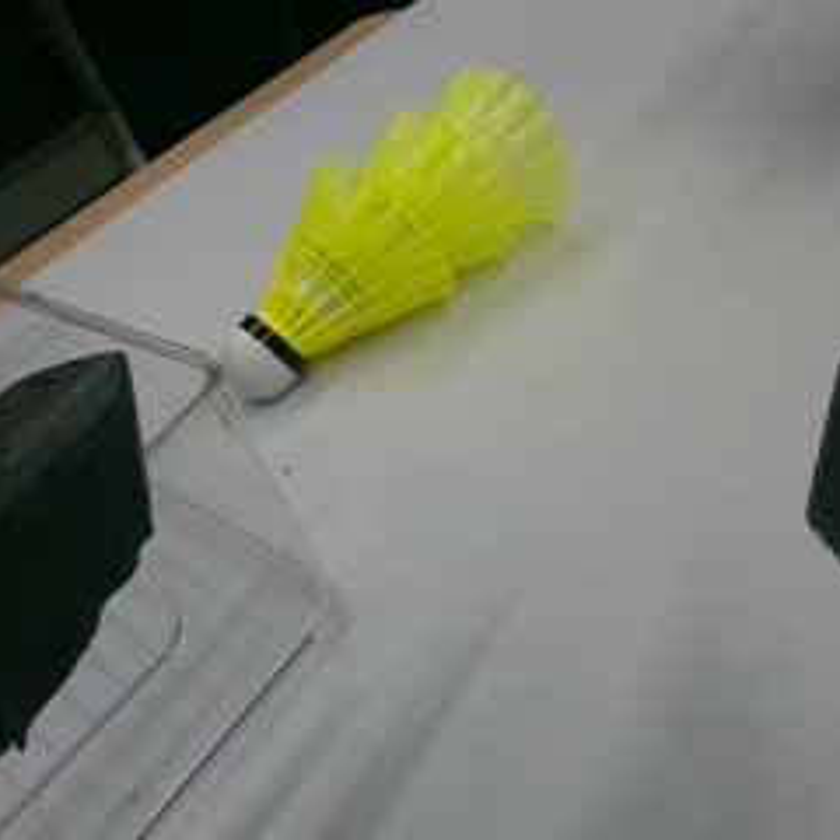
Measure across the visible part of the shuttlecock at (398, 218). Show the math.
True span ≈ 13.2 cm
Opposite edges: (238, 326), (547, 120)
Span in pixels = √((547 - 238)² + (326 - 120)²) = 371 px
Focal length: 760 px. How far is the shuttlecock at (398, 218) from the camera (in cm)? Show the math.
Distance from the camera = focal length × true span / span in pixels = 760 × 13.2 / 371 = 27.0 cm
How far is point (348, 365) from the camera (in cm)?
27.2
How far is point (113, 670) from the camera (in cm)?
19.8
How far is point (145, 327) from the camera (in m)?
0.333
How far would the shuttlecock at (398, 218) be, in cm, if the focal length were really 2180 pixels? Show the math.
Distance from the camera = focal length × true span / span in pixels = 2180 × 13.2 / 371 = 77.6 cm
